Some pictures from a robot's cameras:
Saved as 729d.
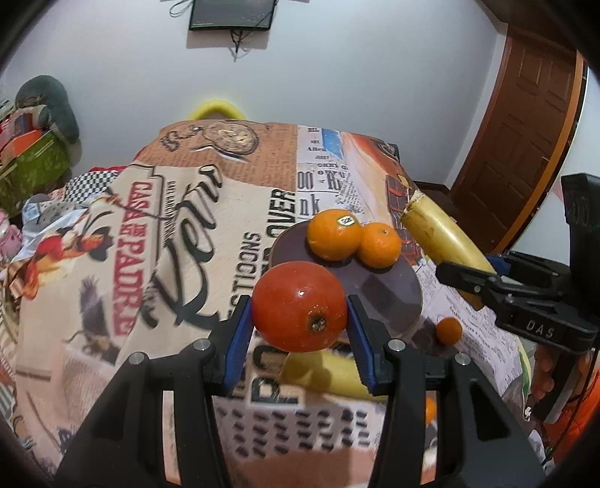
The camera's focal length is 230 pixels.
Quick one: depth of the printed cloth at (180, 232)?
Measured from the camera, the printed cloth at (180, 232) is 24.8cm away.

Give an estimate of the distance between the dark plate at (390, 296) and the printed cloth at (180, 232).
A string stretched from the dark plate at (390, 296) to the printed cloth at (180, 232) would measure 26.6cm.

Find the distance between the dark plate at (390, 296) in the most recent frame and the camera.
As far as I can tell, the dark plate at (390, 296) in the most recent frame is 26.5cm from the camera.

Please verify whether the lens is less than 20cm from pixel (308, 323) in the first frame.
Yep.

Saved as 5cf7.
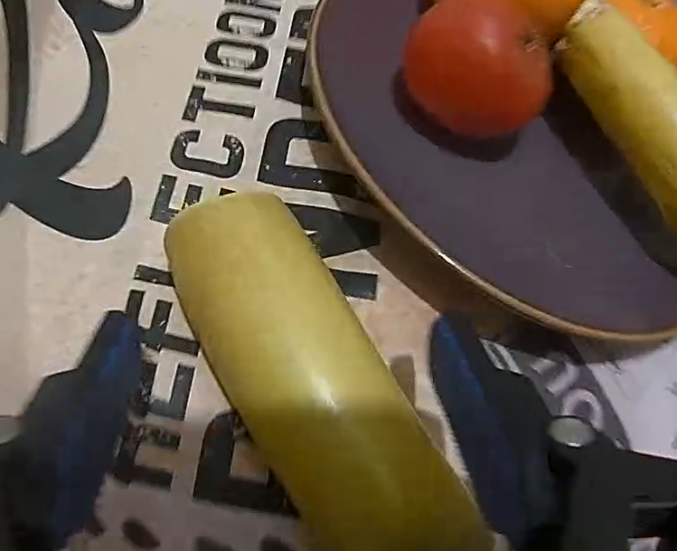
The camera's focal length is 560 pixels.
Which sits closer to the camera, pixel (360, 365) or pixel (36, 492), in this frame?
Checking pixel (360, 365) against pixel (36, 492), the one with less depth is pixel (36, 492).

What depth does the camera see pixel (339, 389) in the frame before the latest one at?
The depth of pixel (339, 389) in the frame before the latest one is 15.9cm.

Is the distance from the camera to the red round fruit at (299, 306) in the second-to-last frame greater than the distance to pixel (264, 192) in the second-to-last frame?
Nope.

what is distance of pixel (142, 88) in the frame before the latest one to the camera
Pixel (142, 88) in the frame before the latest one has a depth from the camera of 78.5cm.

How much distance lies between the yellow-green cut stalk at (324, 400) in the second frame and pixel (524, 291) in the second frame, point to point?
The yellow-green cut stalk at (324, 400) in the second frame and pixel (524, 291) in the second frame sit about 6.6cm from each other.

